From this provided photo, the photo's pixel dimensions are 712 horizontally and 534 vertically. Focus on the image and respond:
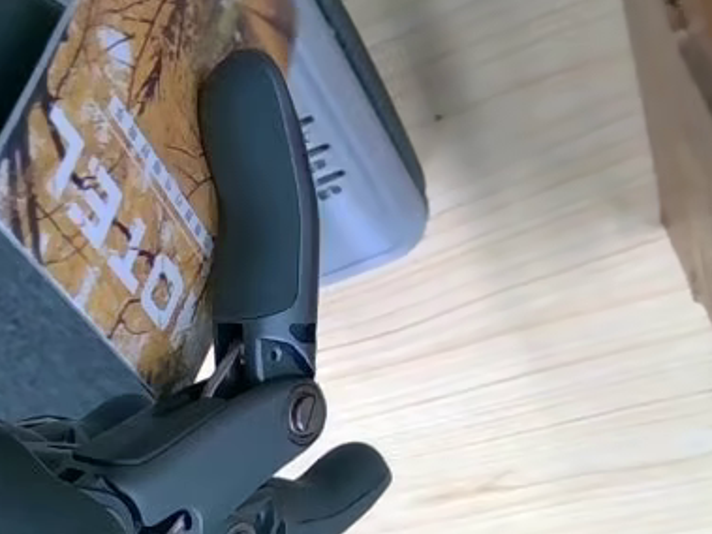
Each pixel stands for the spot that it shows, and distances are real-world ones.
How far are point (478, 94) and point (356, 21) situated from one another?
1.47 inches

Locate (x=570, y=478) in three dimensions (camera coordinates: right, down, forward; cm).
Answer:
(8.0, 8.0, 32.3)

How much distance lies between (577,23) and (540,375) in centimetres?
12.5

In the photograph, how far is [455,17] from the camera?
0.20m

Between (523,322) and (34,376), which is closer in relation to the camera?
(523,322)

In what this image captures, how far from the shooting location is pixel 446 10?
19.7cm

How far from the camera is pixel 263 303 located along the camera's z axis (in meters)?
0.13

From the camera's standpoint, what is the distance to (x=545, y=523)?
34.4 centimetres

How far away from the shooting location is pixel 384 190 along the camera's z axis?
196mm

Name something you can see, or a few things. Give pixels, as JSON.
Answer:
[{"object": "card", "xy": [124, 183]}]

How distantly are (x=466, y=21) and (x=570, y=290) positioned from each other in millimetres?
96

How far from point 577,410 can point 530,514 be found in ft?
0.21

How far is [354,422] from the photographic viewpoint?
11.65 inches

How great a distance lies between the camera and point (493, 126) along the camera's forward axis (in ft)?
0.72

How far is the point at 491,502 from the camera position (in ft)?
1.09

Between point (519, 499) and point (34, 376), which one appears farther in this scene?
point (34, 376)

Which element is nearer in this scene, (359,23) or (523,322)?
(359,23)

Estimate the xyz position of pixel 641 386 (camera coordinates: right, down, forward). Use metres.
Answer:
(0.094, 0.040, 0.288)
